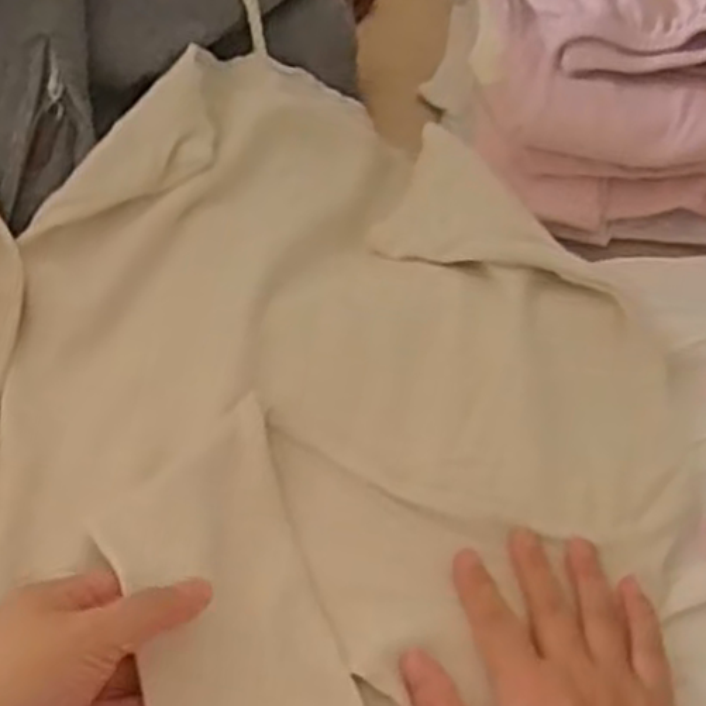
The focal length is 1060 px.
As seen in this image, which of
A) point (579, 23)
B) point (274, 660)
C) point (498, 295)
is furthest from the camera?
point (579, 23)

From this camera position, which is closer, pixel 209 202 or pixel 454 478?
pixel 454 478

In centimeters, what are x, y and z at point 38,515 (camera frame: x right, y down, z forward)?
(-14.9, 7.7, 50.9)

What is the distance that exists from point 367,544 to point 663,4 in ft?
1.241

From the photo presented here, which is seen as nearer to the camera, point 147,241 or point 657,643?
point 657,643

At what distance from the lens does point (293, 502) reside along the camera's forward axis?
50.5cm

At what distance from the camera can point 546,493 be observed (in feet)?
1.691

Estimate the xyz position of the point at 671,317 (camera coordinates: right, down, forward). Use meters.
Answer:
(0.173, -0.019, 0.571)

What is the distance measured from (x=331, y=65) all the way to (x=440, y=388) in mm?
251

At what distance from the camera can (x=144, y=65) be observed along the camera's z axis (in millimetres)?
610

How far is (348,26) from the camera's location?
0.703 metres

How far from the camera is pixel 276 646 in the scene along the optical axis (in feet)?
1.482

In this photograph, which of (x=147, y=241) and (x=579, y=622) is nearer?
(x=579, y=622)

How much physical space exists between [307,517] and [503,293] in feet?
0.553

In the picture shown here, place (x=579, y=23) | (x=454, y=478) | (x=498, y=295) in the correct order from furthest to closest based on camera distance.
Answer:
(x=579, y=23) → (x=498, y=295) → (x=454, y=478)

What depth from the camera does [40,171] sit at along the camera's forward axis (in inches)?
23.25

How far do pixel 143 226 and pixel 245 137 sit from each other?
0.079 meters

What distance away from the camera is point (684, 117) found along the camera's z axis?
0.608 m

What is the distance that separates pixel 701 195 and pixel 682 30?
95mm

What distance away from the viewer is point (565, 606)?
46.3 cm

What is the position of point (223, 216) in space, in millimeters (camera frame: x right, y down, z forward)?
(-71, -75, 591)

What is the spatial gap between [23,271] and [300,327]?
150mm

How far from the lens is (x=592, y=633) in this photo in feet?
1.494
